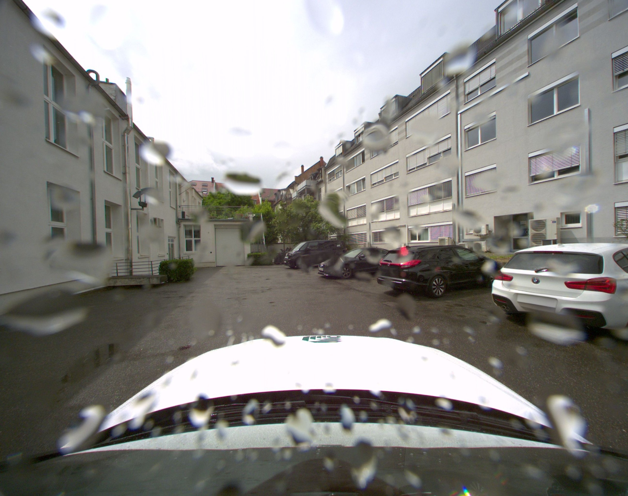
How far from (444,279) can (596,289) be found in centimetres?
341

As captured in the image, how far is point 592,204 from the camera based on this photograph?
10.4 m

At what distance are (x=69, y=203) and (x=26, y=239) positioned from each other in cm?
251

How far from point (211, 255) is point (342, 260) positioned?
45.3 ft

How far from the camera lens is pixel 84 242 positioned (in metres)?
8.26

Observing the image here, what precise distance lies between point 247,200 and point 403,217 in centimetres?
3856

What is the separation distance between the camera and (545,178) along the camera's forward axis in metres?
13.6

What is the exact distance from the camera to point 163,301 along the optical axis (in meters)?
6.66

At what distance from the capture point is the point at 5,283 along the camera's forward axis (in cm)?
554

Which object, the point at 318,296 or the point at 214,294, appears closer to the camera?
the point at 318,296

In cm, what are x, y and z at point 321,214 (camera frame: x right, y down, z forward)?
(40, -401, 2968)

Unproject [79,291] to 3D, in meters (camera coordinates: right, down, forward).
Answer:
(-8.14, 1.51, 8.01)

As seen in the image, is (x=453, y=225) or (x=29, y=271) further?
(x=453, y=225)

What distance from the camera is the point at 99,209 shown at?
9.18 m

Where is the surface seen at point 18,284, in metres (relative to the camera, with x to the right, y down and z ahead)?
(-7.46, 0.94, 5.85)

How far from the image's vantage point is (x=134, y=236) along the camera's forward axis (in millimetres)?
11949

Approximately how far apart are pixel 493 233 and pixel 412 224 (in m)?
6.28

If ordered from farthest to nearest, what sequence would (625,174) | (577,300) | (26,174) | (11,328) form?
(625,174)
(26,174)
(11,328)
(577,300)

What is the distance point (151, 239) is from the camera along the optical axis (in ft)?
46.3

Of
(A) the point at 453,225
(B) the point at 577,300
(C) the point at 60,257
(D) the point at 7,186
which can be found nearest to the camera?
(B) the point at 577,300

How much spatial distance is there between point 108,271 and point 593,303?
46.1 feet

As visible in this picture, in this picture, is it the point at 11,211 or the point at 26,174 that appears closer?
the point at 11,211

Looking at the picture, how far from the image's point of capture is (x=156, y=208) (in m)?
15.2
